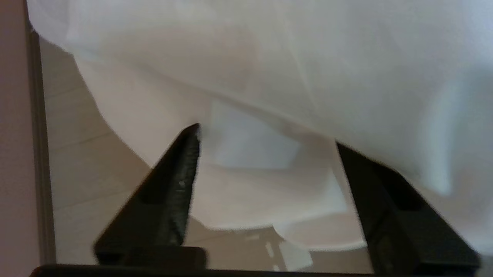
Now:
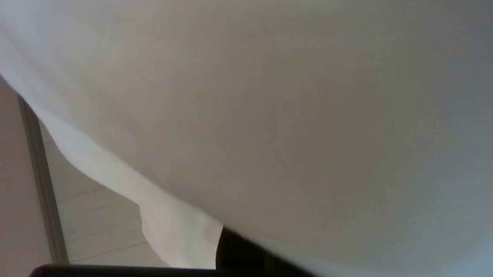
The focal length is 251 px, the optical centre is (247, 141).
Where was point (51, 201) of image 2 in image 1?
[50, 206]
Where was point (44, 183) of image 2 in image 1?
[46, 187]
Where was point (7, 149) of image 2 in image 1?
[16, 151]
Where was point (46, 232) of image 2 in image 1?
[41, 238]
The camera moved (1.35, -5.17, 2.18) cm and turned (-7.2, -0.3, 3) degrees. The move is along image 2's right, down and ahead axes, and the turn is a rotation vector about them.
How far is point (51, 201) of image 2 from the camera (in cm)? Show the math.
Same point in image 1: (50, 206)
Lens distortion: small
With the camera's turn undone = (50, 206) rotated by (7.2, 0.3, -3) degrees = (60, 183)
Shift in y = 183 - 201 = -18 px
Pixels from centre = 183 - 141 = 42 px
Depth = (focal length * move down - pixels from centre * move ahead) / shift = (251 * (-5.17) - 42 * 2.18) / (-18) = (-1297.67 - 91.56) / (-18) = -1389.23 / (-18) = 77.2 cm
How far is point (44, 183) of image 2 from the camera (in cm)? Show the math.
Same point in image 1: (46, 187)
Lens distortion: small
With the camera's turn undone = (46, 187) rotated by (7.2, 0.3, -3) degrees = (53, 165)
Shift in y = 165 - 183 = -18 px
Pixels from centre = 165 - 141 = 24 px
Depth = (focal length * move down - pixels from centre * move ahead) / shift = (251 * (-5.17) - 24 * 2.18) / (-18) = (-1297.67 - 52.32) / (-18) = -1349.99 / (-18) = 75.0 cm
